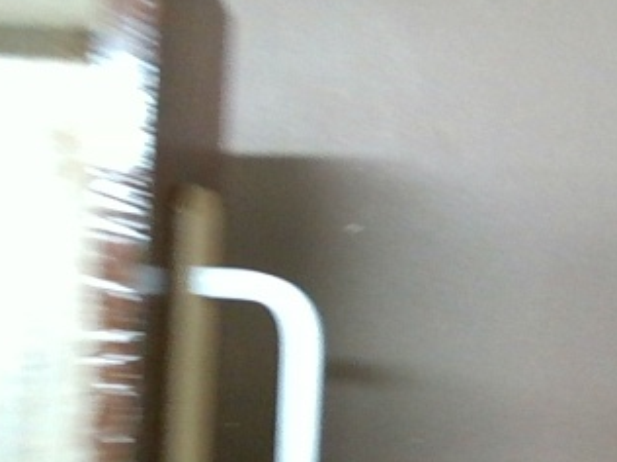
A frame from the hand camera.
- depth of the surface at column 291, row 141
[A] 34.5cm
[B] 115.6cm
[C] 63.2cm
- [A] 34.5cm
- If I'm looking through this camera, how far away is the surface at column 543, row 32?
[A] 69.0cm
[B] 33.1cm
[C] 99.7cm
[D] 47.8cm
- [B] 33.1cm
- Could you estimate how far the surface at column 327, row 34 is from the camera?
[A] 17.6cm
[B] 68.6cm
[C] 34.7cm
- [C] 34.7cm
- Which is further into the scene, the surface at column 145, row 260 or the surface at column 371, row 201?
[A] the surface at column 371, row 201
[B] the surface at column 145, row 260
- [A] the surface at column 371, row 201
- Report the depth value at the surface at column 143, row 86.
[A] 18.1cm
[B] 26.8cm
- [A] 18.1cm
